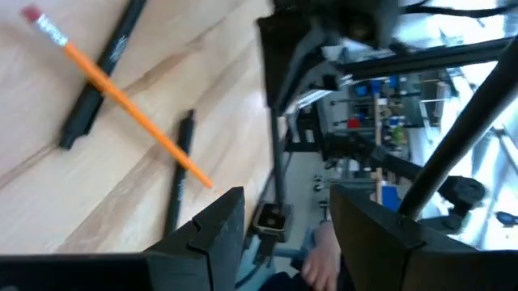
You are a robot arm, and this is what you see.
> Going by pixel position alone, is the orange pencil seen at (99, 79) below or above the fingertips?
Above.
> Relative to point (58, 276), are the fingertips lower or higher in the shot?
Higher.
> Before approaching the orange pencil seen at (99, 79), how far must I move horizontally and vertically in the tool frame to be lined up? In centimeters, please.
Left: 10.5 centimeters / up: 4.1 centimeters.
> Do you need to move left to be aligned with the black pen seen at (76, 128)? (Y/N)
Y.
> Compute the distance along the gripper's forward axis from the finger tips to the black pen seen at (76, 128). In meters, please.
0.045 meters.
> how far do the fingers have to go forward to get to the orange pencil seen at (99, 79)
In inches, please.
2.4 inches.
